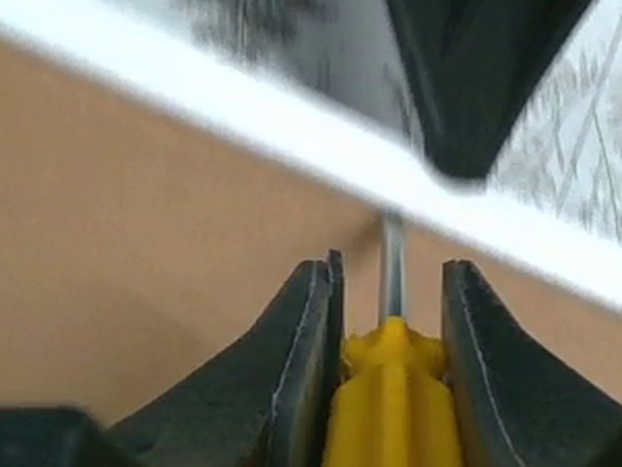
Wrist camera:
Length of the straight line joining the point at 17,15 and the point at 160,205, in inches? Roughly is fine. 2 inches
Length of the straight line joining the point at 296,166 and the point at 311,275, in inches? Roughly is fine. 4 inches
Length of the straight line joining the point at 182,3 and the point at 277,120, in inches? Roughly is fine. 2 inches
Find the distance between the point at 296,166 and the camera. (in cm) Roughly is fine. 22 centimetres
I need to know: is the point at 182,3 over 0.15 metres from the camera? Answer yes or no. yes
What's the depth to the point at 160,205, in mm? 210 millimetres
